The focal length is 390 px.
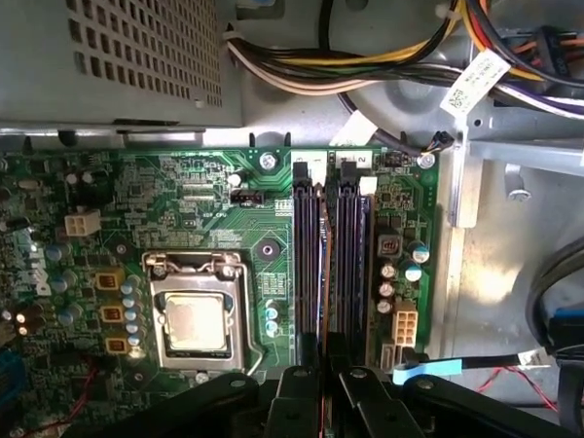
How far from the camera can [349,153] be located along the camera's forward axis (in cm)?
17.9

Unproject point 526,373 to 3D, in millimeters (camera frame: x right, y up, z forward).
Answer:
(134, -88, 216)

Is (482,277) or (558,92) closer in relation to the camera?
(558,92)

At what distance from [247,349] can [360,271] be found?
0.077m

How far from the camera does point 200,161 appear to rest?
183 millimetres

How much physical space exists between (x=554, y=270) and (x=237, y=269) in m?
0.161

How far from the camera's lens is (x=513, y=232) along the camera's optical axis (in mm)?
199

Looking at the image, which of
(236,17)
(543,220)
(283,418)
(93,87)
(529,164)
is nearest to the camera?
(93,87)

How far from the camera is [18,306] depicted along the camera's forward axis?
205 mm

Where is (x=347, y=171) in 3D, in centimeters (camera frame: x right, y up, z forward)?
(2.3, 2.0, 16.2)

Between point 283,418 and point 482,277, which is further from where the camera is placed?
point 482,277

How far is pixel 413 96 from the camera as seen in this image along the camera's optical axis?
18.1cm

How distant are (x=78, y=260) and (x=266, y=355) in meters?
0.111

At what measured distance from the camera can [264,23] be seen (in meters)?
0.175

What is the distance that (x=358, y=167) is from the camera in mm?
180

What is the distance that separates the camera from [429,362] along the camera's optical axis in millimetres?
184

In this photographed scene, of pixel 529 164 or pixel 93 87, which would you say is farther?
pixel 529 164

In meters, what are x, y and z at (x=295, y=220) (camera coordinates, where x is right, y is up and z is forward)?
(0.002, -0.001, 0.181)

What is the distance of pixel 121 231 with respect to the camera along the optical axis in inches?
7.58

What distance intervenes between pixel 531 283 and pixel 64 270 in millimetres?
249

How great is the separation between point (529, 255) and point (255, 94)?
16.4 cm

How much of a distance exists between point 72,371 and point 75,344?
1.8 cm

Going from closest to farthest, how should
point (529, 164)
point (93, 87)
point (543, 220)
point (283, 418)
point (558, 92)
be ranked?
point (93, 87), point (283, 418), point (529, 164), point (558, 92), point (543, 220)
